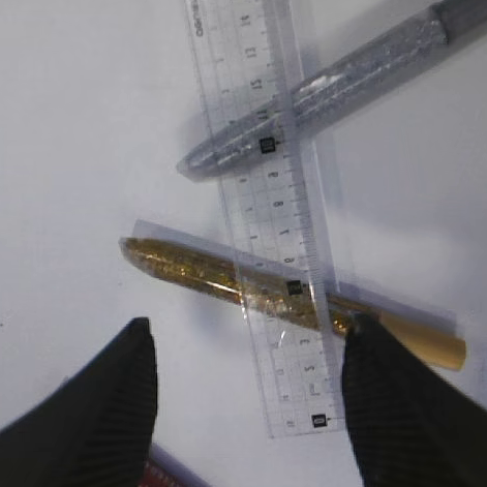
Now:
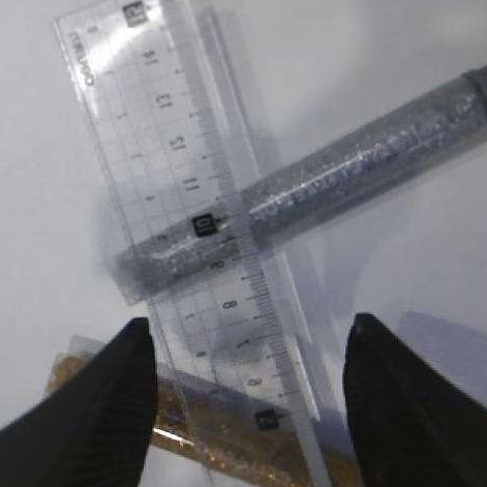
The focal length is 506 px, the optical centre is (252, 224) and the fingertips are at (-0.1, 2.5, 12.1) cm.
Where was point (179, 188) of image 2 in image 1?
[248, 86]
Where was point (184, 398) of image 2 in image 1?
[238, 268]
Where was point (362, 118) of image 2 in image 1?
[369, 35]
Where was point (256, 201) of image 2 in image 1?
[299, 96]
